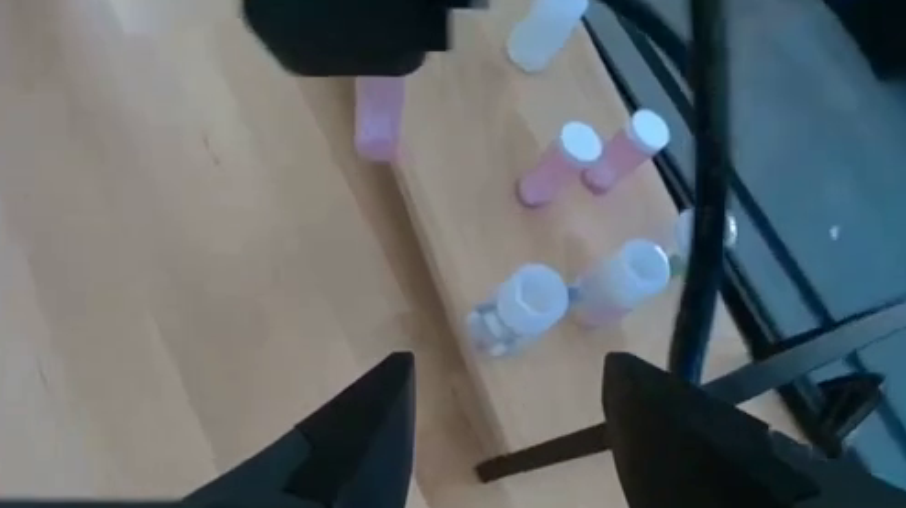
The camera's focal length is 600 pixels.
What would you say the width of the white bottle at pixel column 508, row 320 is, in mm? 30 millimeters
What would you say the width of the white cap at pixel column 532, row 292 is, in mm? 36 millimeters
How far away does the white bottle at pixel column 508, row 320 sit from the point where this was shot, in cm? 29.5 centimeters
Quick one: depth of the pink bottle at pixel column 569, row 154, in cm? 33.1 centimeters
